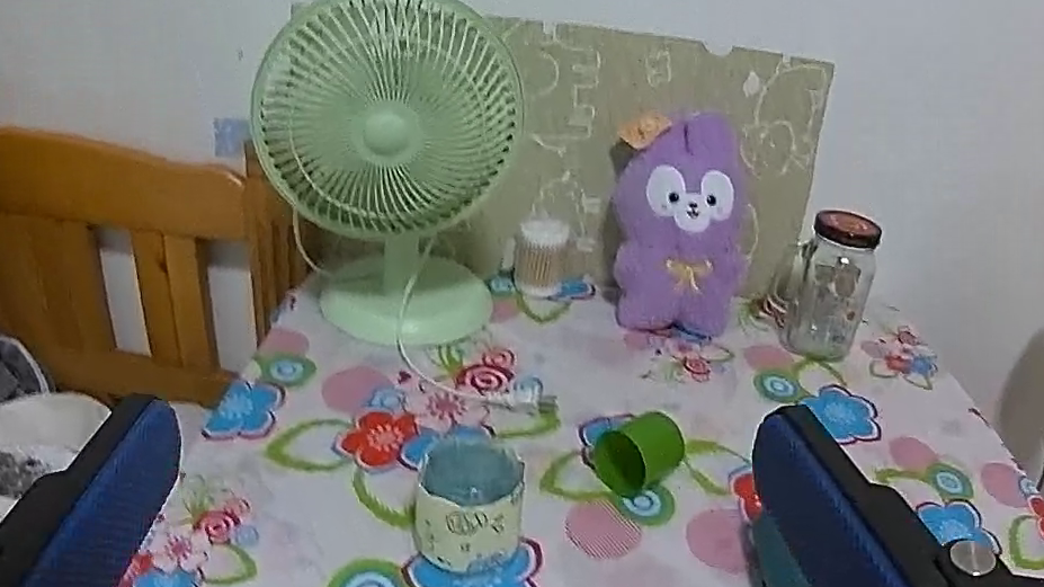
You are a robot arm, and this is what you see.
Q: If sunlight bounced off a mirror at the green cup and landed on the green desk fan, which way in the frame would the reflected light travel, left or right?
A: left
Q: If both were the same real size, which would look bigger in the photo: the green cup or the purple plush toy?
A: the green cup
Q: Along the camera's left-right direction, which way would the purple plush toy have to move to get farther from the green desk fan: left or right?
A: right
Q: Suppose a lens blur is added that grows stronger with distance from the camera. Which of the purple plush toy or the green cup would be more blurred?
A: the purple plush toy
